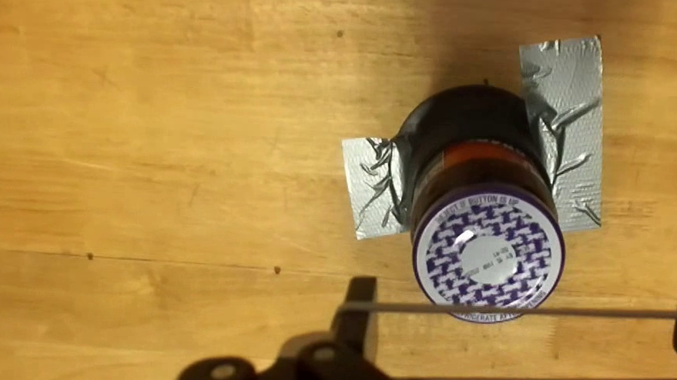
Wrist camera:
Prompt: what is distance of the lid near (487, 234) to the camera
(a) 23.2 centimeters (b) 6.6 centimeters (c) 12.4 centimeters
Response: a

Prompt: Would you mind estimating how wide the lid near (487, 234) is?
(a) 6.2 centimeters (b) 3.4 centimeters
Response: a

